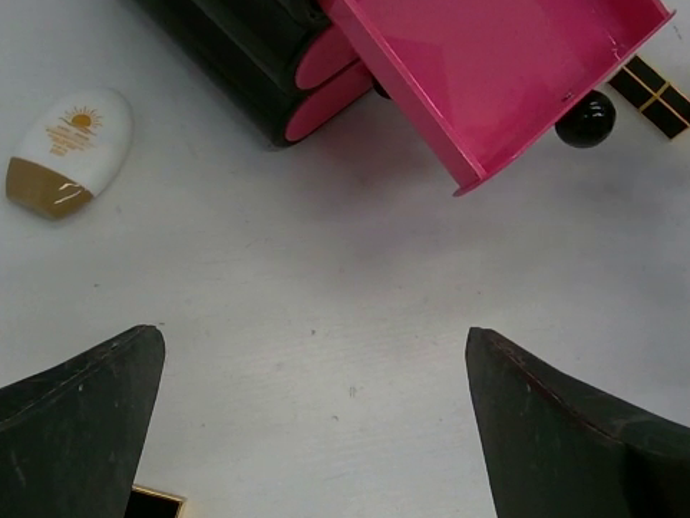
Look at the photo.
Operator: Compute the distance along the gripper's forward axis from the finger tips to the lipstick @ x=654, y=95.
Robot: 0.321 m.
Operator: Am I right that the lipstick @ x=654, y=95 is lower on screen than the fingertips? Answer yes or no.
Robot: No.
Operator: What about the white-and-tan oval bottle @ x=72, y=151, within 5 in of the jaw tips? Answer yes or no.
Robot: No.
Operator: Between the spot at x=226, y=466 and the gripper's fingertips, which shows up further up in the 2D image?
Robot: The gripper's fingertips.
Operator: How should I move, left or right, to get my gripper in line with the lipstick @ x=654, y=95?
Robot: Right.
